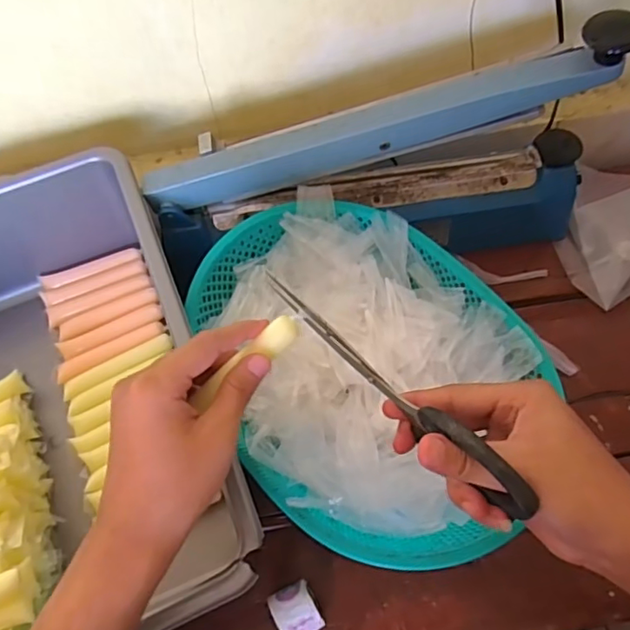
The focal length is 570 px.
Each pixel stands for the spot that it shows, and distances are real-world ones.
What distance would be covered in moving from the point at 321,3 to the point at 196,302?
285mm

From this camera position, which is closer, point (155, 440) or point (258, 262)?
point (155, 440)

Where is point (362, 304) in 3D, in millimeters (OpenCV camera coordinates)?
(40, -9, 481)

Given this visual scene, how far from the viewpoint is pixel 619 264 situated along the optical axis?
0.551 m

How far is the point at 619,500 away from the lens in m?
0.265

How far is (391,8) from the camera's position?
1.708ft

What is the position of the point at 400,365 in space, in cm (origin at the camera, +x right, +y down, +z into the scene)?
(6.9, 4.0, 45.8)

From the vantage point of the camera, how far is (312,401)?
17.58 inches

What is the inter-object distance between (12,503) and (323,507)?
0.761 feet

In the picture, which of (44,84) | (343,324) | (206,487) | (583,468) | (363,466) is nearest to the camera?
(583,468)

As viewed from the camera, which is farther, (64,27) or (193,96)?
(193,96)

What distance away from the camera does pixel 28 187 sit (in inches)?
20.71

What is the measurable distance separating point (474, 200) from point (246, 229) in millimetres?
216

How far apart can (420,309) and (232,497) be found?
8.10 inches

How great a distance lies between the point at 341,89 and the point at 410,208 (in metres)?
0.155

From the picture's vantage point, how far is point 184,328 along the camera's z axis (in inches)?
16.82

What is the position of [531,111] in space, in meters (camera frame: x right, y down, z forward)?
(0.180, -0.169, 0.470)

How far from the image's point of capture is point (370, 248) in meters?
0.491

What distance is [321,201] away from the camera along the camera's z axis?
0.498 m

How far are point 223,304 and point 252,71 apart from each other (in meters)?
0.237

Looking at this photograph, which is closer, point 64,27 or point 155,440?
point 155,440

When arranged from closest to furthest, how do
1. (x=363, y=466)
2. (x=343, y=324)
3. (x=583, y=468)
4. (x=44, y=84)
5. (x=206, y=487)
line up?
(x=583, y=468), (x=206, y=487), (x=363, y=466), (x=343, y=324), (x=44, y=84)

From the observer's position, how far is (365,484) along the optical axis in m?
0.412
